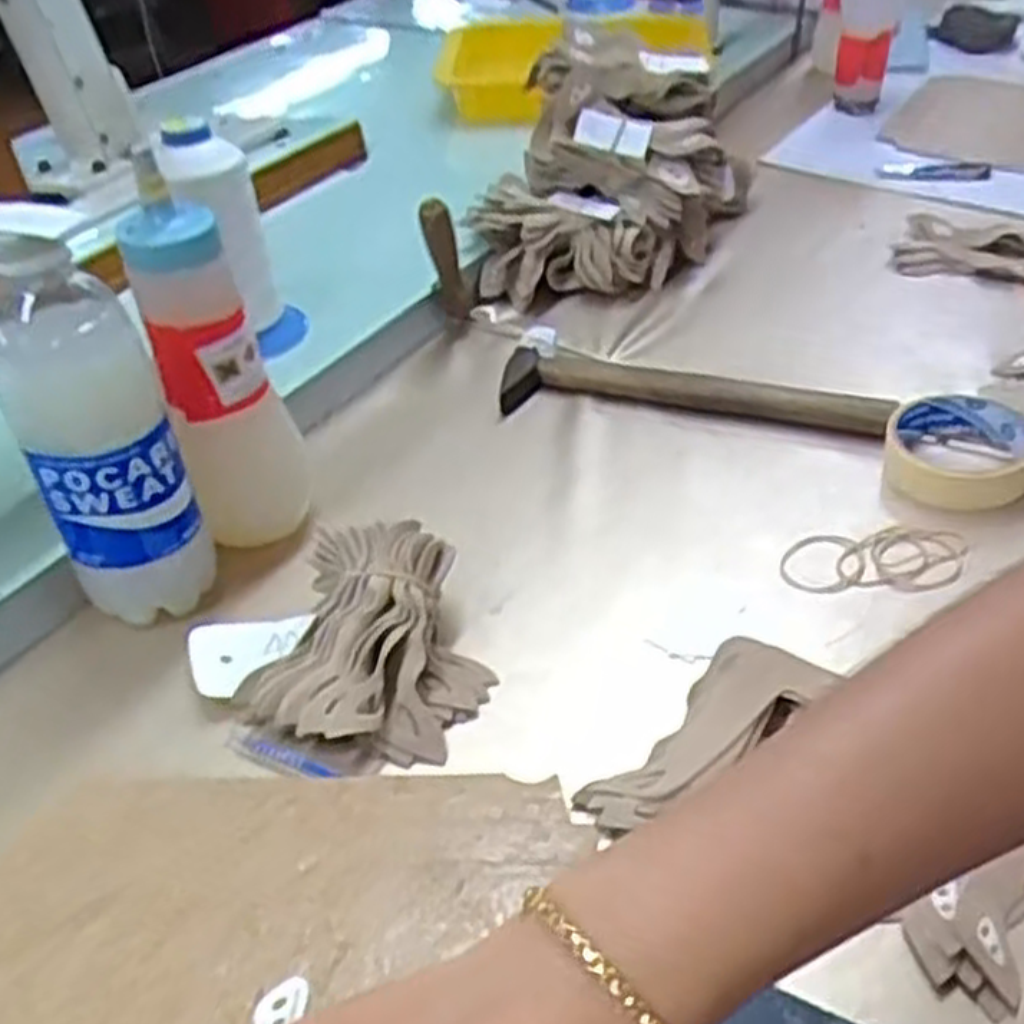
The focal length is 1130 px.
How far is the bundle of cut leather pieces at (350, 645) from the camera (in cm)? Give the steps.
Opposite edges: (416, 520), (303, 741)
Actual span ~ 11.6 cm
Apparent span = sqrt((416 - 303)**2 + (741 - 520)**2) = 248 px
Depth = focal length * actual span / apparent span = 1130 * 11.6 / 248 = 52.9 cm
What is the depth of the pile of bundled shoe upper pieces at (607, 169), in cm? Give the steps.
Opposite edges: (468, 210), (746, 209)
Actual span ~ 21.0 cm
Apparent span = sqrt((746 - 468)**2 + (210 - 209)**2) = 278 px
Depth = focal length * actual span / apparent span = 1130 * 21.0 / 278 = 85.4 cm
